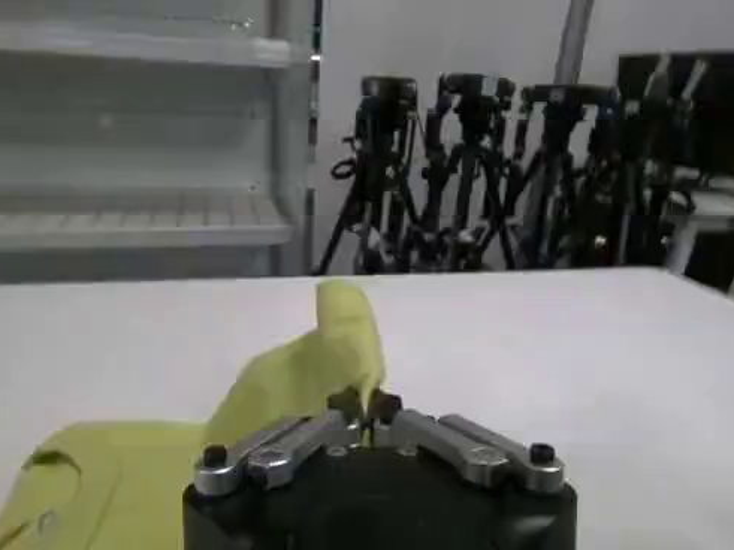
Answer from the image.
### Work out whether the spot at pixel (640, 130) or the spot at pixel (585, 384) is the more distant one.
The spot at pixel (640, 130), it's more distant.

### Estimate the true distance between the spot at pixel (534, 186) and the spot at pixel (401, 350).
Somewhere around 127.8cm.

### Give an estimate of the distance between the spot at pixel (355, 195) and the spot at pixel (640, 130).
My estimate is 86.1cm.

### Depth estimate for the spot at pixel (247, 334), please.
It's 48.1cm away.

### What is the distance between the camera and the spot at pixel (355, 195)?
The spot at pixel (355, 195) sits about 134.7cm away.

